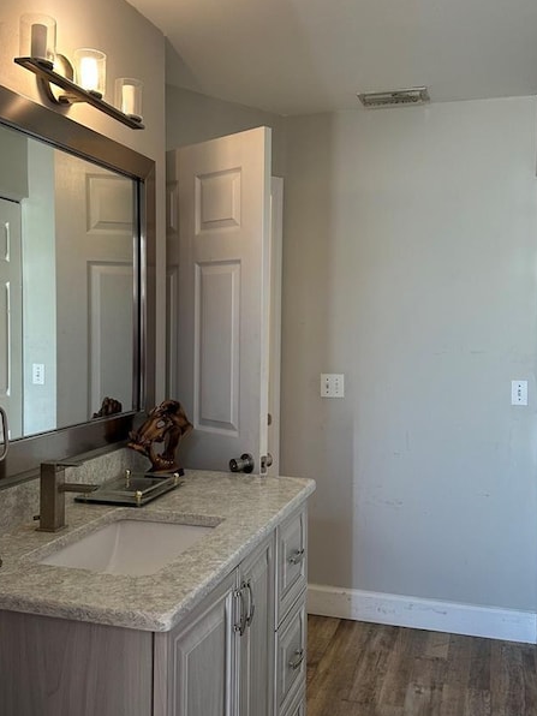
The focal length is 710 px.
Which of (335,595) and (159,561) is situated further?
(335,595)

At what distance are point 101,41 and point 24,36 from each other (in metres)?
0.46

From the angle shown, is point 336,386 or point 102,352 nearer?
point 102,352

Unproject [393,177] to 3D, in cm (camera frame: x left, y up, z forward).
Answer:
(-58, 83, 324)

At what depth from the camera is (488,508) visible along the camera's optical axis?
3172 millimetres

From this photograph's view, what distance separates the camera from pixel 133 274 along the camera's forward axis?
237 centimetres

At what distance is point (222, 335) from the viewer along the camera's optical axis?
2464 mm

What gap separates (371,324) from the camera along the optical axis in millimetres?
3307

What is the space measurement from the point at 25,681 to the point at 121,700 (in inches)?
7.8

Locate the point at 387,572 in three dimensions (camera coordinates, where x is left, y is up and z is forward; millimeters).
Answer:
(-555, -999, 3336)

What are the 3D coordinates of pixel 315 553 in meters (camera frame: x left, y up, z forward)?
(-0.23, -0.94, 3.45)

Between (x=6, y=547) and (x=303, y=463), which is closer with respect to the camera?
(x=6, y=547)

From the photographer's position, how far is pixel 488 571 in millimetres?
3190

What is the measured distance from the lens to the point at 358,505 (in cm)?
336

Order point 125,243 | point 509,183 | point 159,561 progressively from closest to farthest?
point 159,561
point 125,243
point 509,183

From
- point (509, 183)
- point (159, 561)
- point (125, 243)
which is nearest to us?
point (159, 561)

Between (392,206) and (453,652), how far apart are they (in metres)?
1.98

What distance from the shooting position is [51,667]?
135cm

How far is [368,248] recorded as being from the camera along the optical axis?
3.29 metres

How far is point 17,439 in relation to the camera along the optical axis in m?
1.81

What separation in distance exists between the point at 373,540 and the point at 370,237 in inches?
55.7

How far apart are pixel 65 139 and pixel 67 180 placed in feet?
0.38

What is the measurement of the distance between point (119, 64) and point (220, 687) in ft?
5.98
